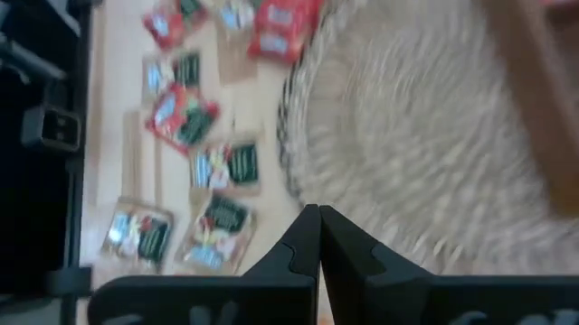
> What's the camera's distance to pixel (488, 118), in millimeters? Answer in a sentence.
From the viewpoint of this photo, pixel (488, 118) is 259 millimeters away.
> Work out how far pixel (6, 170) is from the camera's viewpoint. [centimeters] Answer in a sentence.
In camera coordinates, pixel (6, 170) has a depth of 32.4 centimeters.
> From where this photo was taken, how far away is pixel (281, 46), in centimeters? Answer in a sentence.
In camera coordinates, pixel (281, 46) has a depth of 31.6 centimeters.
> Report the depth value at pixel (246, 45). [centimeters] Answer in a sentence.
The estimated depth of pixel (246, 45) from the camera is 34.0 centimeters.
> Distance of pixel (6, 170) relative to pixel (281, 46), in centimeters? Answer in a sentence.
Measured point to point, pixel (281, 46) and pixel (6, 170) are 33.5 centimeters apart.
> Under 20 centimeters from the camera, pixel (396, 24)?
no
